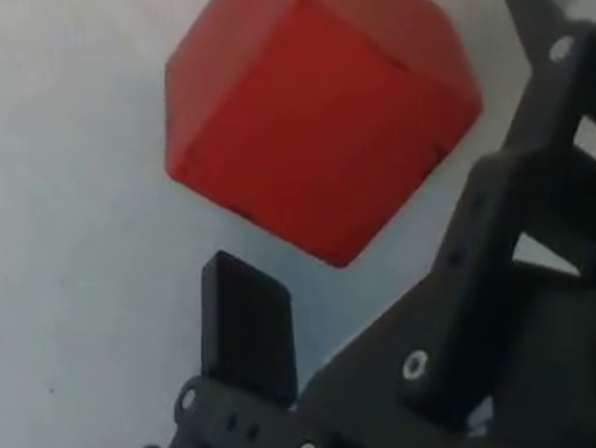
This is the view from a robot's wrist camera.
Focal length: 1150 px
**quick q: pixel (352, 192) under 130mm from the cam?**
No

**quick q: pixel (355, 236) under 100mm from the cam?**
No

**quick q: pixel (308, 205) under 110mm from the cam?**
No

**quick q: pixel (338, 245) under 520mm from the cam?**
Yes

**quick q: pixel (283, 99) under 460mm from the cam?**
Yes

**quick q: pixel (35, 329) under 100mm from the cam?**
No

